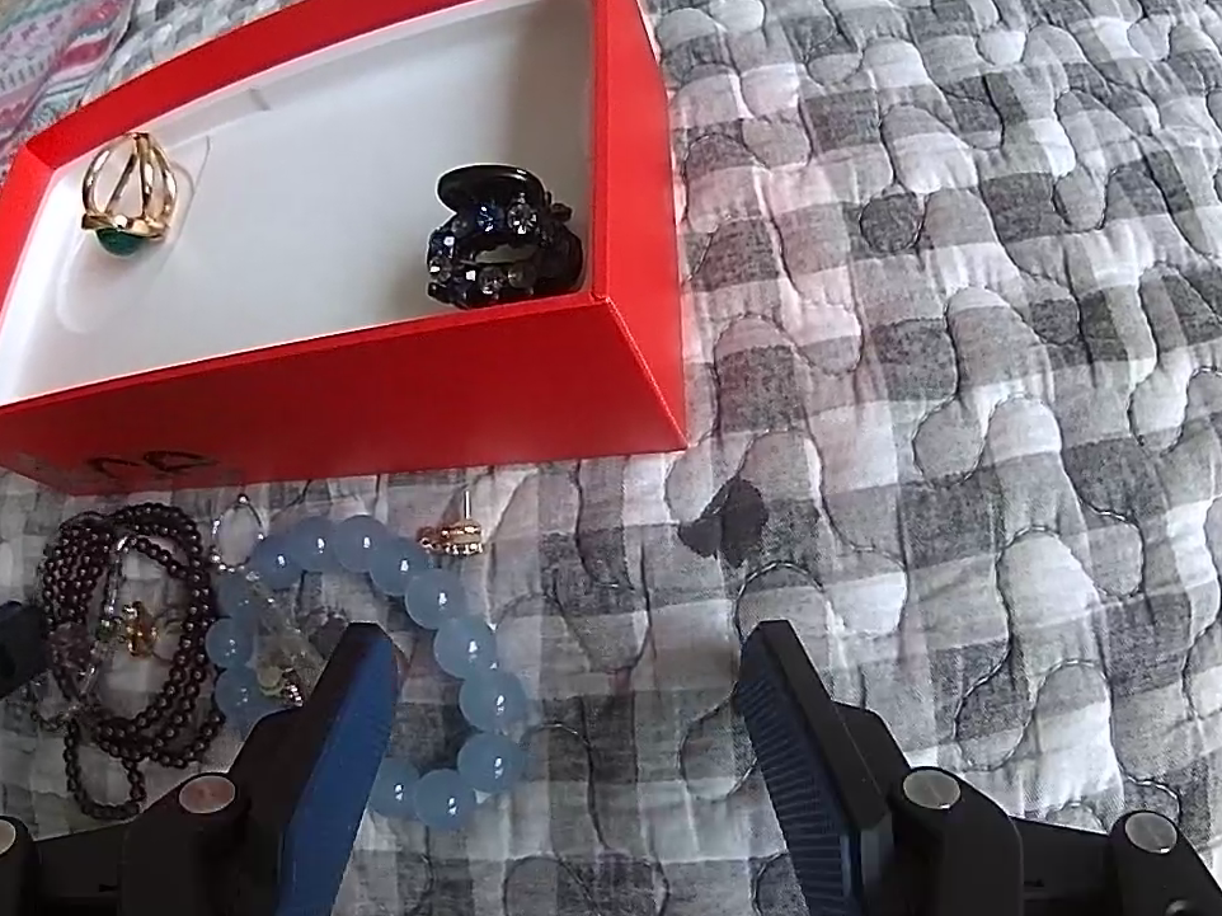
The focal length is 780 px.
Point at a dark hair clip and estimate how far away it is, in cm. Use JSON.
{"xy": [501, 252], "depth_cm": 11.3}
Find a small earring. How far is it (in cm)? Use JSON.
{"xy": [456, 538], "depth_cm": 15.3}
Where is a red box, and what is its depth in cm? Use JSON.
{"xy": [294, 410], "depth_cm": 13.1}
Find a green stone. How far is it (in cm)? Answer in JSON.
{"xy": [123, 243], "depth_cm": 16.4}
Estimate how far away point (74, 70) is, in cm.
35.6
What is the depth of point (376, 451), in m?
0.152
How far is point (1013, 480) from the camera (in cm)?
12.4
